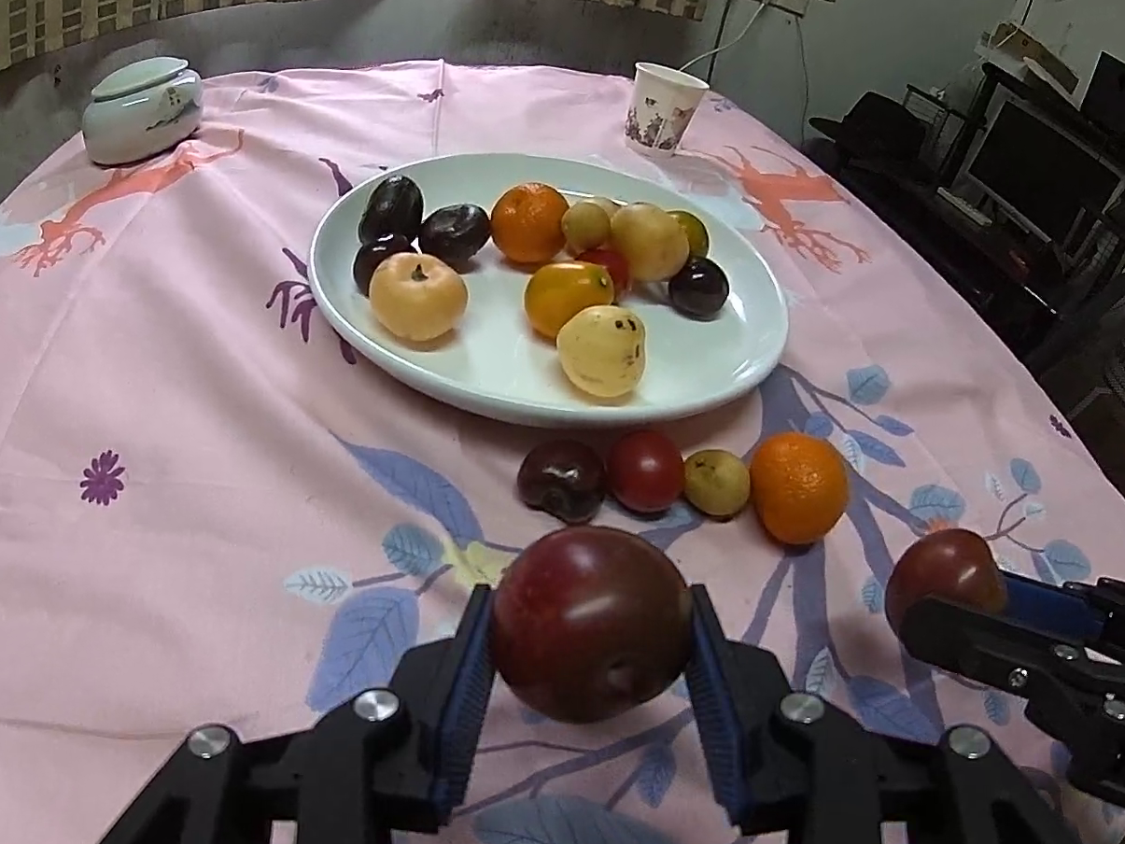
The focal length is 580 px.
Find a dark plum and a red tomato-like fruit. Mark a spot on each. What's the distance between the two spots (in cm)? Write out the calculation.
Dark plum: pixel (562, 476), depth ≈ 20.6 cm
Red tomato-like fruit: pixel (646, 471), depth ≈ 21.3 cm
Difference in the image plane ≈ 3.1 cm
Depth difference = 21.3 - 20.6 = 0.7 cm
Distance = √(difference in the image plane² + depth difference²) = √(3.1² + 0.7²) = 3.2 cm
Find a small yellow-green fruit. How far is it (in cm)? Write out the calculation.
Pixel: (716, 483)
Opposite edges: (717, 449), (717, 520)
Size in pixels = 520 - 449 = 71 px
True size ≈ 2.8 cm
Distance from the camera = focal length × true size / size in pixels = 580 × 2.8 / 71 = 22.9 cm
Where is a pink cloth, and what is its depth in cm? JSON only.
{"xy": [121, 607], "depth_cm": 14.9}
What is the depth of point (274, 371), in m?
0.231
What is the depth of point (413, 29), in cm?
88.0
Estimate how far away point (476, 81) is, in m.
0.565
